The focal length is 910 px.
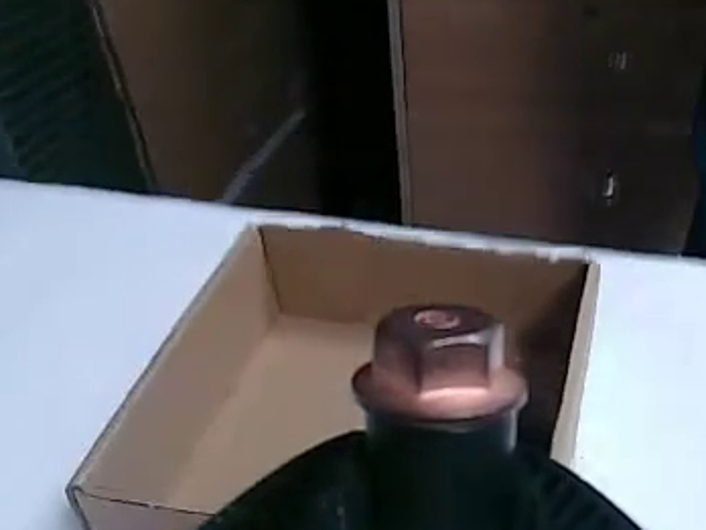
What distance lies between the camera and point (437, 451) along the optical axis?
12.0 centimetres

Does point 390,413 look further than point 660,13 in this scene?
No

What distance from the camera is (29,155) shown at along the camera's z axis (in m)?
1.187

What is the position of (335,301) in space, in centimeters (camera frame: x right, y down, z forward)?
(-0.8, 1.7, 41.8)

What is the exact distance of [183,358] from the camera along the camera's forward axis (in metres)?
0.354

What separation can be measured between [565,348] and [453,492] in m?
0.277

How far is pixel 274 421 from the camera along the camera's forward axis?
0.377m

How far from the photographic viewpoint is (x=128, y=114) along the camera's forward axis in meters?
1.135

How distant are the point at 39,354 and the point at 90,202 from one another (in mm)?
132

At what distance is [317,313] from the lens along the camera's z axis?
426 millimetres

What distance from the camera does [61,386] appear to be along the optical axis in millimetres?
412

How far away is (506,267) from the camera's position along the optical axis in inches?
14.80

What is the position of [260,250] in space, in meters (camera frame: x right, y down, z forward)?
(-0.040, -0.006, 0.408)

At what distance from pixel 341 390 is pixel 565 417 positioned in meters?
0.121

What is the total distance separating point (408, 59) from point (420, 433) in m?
1.079

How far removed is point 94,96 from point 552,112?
1.822ft

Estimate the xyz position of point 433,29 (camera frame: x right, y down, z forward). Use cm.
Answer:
(9.8, -28.6, 113.3)

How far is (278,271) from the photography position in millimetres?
418

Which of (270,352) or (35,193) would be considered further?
(35,193)

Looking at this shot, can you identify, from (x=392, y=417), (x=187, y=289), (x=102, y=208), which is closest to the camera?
(x=392, y=417)

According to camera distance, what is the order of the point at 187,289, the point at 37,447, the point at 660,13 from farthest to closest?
the point at 660,13, the point at 187,289, the point at 37,447

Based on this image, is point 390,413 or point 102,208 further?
point 102,208
